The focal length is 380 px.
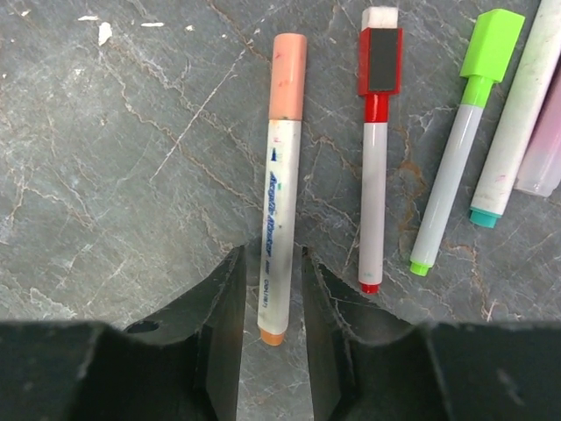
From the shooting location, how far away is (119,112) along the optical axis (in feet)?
0.463

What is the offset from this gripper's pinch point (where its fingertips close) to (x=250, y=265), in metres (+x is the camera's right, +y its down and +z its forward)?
(-0.010, 0.006, 0.010)

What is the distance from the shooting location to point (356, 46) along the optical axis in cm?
14.6

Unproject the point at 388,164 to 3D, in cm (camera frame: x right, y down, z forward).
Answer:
(4.5, -1.9, 15.8)

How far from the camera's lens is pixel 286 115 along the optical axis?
0.457 feet

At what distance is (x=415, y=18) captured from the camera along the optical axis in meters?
0.146

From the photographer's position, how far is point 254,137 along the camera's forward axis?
149 millimetres

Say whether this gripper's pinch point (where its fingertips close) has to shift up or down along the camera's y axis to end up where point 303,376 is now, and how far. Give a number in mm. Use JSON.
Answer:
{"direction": "down", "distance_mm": 60}

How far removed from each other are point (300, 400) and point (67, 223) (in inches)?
5.10

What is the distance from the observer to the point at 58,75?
136 millimetres

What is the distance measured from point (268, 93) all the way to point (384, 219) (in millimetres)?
69

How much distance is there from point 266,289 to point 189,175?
56mm

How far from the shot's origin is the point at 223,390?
8.2 centimetres

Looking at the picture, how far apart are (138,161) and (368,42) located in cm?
9.7

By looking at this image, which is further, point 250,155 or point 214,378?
point 250,155

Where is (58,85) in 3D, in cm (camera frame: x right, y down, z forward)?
(-8.1, -4.5, 13.7)

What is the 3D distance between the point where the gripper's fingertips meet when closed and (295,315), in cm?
3.6

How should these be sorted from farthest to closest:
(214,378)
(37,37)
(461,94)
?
(461,94) → (37,37) → (214,378)

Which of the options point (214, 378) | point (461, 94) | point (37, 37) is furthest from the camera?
point (461, 94)

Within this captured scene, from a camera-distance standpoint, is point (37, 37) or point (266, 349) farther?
point (266, 349)

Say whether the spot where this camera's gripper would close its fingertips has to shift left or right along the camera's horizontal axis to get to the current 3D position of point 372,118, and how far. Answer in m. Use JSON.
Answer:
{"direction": "right", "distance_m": 0.038}

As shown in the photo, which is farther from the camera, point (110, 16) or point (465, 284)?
point (465, 284)

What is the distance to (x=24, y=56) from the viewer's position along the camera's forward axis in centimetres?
13.3

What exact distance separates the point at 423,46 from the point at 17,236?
0.176 m

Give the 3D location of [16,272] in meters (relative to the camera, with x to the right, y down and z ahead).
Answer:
(-0.106, 0.025, 0.149)

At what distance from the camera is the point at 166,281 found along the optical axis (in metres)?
0.158

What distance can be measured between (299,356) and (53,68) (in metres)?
0.153
